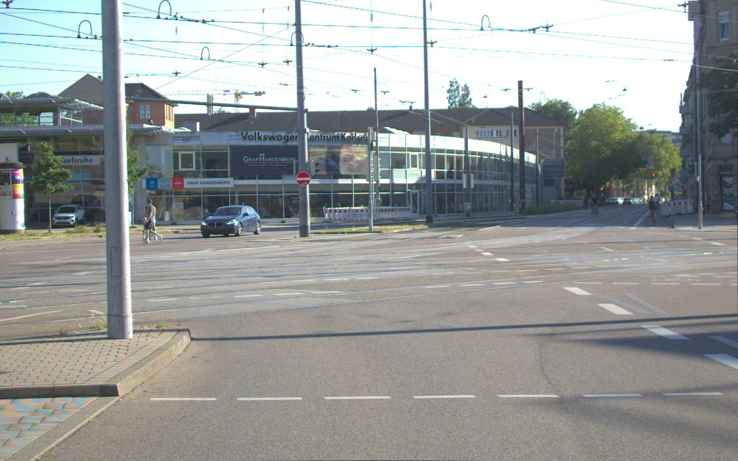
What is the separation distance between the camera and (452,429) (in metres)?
9.14

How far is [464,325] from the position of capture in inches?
662

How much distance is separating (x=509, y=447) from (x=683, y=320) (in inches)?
381

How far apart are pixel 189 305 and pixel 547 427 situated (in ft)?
35.6

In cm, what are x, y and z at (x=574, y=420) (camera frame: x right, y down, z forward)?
(152, 142, 962)

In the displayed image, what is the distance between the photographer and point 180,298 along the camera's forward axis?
20.9 meters

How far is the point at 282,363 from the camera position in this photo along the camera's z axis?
12.8 m

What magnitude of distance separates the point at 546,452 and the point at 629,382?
3606mm

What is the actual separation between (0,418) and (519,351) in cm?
644

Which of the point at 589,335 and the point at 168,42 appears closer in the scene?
the point at 589,335

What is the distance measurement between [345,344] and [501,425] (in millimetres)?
5399

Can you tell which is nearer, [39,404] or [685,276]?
[39,404]

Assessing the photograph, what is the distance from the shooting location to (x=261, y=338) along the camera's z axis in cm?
1498

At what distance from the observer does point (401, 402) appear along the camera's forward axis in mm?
10495

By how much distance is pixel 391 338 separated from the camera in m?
15.3

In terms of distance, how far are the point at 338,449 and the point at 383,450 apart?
0.96ft

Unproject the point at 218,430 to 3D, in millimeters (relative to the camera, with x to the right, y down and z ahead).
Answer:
(-1033, 1414, 9154)

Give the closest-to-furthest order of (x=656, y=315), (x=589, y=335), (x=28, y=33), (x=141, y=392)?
(x=141, y=392) → (x=589, y=335) → (x=656, y=315) → (x=28, y=33)

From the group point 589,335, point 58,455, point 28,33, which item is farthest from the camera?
point 28,33

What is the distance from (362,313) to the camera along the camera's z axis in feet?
59.3

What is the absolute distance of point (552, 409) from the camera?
33.7 ft

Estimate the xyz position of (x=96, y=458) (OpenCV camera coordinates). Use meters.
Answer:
(-1.64, 1.41, 8.01)

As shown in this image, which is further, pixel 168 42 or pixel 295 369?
pixel 168 42
